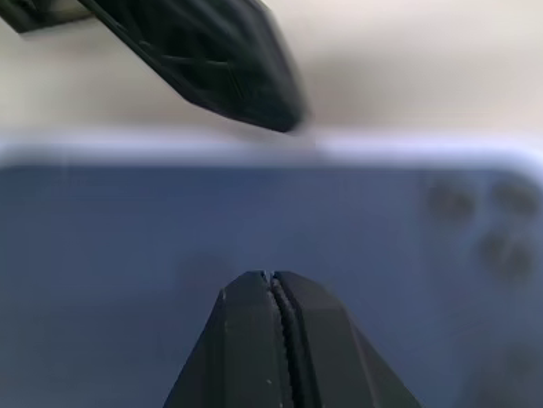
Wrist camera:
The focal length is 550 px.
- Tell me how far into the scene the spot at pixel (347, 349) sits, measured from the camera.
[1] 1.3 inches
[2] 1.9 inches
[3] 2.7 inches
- 3
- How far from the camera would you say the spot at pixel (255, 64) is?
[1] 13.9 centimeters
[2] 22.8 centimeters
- 1
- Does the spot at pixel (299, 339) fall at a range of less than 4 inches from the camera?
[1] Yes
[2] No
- 1
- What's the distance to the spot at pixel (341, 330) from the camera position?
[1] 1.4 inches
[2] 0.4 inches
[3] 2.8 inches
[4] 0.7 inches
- 3
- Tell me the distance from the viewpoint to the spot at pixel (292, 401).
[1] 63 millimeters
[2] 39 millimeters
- 1
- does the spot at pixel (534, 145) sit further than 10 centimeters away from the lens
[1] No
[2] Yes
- 2
